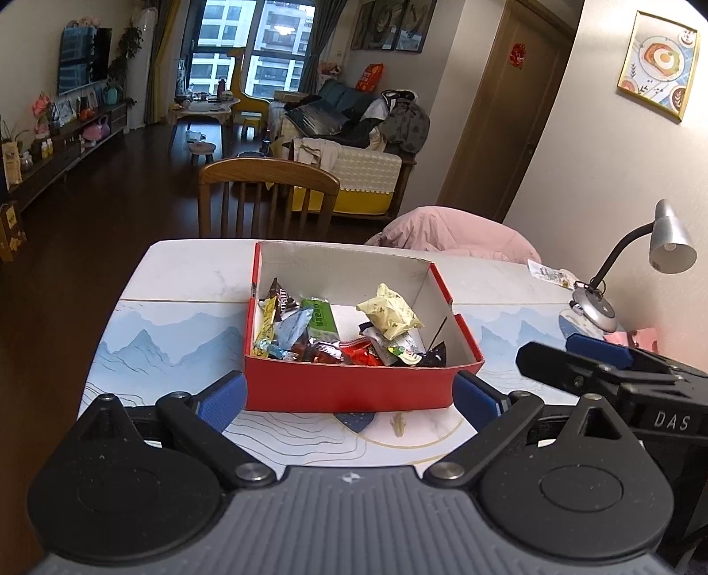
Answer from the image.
* **the pale yellow crumpled packet at [390, 312] aperture needed (cm):** 7
* **the pale yellow crumpled packet at [390, 312] or the pink-draped chair at [455, 234] in front:** pale yellow crumpled packet
* **distant one of the red cardboard box, the small snack packet at [551, 272]:** small snack packet
* **the green packet at [322, 320] compared to the wooden chair at [267, 172], nearer:** green packet
* **estimated depth of the table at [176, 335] (cm):** 43
